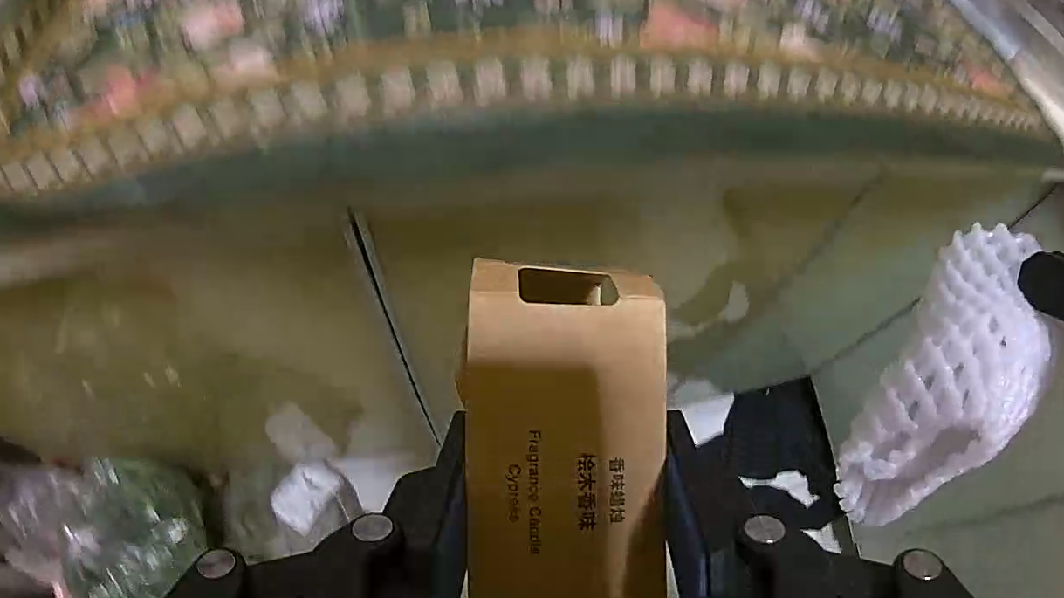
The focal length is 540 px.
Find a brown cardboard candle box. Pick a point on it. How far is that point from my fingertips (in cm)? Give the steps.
Where the fingertips would meet: pixel (569, 433), depth ≈ 13.1 cm
Brown cardboard candle box: pixel (561, 382), depth ≈ 9.9 cm
Forward = object depth - fingertip depth = 9.9 - 13.1 = -3.2 cm
Right of the fingertips ≈ -0.1 cm
Down from the fingertips ≈ -1.8 cm
Total distance = √(forward² + right² + down²) = √((-3.2)² + (-0.1)² + (-1.8)²) = 3.7 cm
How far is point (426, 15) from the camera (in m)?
0.190
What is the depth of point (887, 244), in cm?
39.9
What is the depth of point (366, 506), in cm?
73.8
